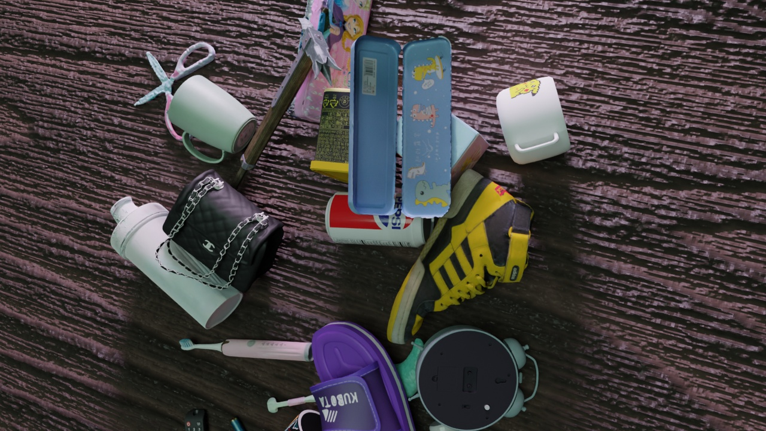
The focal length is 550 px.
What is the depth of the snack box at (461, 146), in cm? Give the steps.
Opposite edges: (397, 117), (477, 161)
Physical span across the line of sight ≈ 11.4 cm
Span in the image = √((477 - 397)² + (161 - 117)²) = 91 px
Distance from the camera = focal length × physical span / span in the image = 550 × 11.4 / 91 = 68.9 cm
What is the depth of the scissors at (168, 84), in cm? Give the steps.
Opposite edges: (209, 44), (172, 136)
Physical span across the line of sight ≈ 15.8 cm
Span in the image = √((209 - 172)² + (136 - 44)²) = 99 px
Distance from the camera = focal length × physical span / span in the image = 550 × 15.8 / 99 = 87.8 cm
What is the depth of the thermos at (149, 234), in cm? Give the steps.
Opposite edges: (115, 202), (228, 316)
Physical span across the line of sight ≈ 23.9 cm
Span in the image = √((228 - 115)² + (316 - 202)²) = 161 px
Distance from the camera = focal length × physical span / span in the image = 550 × 23.9 / 161 = 81.6 cm
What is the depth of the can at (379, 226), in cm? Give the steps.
Opposite edges: (325, 210), (426, 241)
Physical span across the line of sight ≈ 13.9 cm
Span in the image = √((426 - 325)² + (241 - 210)²) = 106 px
Distance from the camera = focal length × physical span / span in the image = 550 × 13.9 / 106 = 72.1 cm
